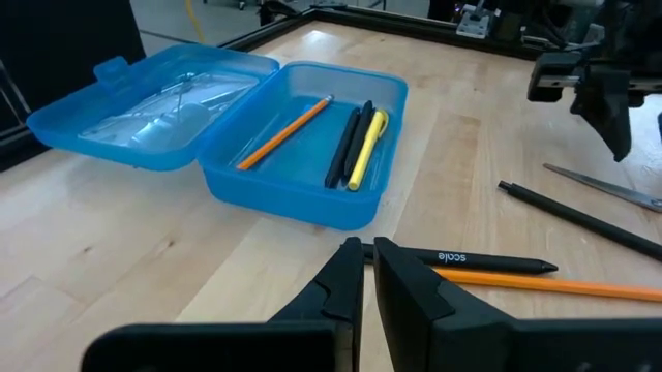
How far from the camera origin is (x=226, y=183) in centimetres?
23.3

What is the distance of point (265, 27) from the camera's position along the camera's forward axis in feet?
1.756

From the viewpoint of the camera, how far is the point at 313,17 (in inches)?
24.77

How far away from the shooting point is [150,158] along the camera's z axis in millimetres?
244

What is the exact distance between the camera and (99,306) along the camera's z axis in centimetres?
17.5

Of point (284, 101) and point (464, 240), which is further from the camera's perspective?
point (284, 101)

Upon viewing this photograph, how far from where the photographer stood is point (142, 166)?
25.1 cm

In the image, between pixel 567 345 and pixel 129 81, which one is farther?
pixel 129 81

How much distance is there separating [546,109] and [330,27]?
383 millimetres

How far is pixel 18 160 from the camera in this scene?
264 mm

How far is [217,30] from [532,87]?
2.907 metres

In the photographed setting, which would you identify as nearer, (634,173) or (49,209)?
(49,209)

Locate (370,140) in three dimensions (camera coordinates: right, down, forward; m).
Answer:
(0.033, -0.043, 0.298)

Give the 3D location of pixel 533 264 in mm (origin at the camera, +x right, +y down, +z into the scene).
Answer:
(130, 49, 217)

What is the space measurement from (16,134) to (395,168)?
12.37 inches

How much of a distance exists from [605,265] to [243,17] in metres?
3.385

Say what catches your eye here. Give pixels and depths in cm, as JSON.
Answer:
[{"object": "yellow pen", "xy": [364, 150], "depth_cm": 28.5}]

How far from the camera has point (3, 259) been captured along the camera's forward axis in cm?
19.3
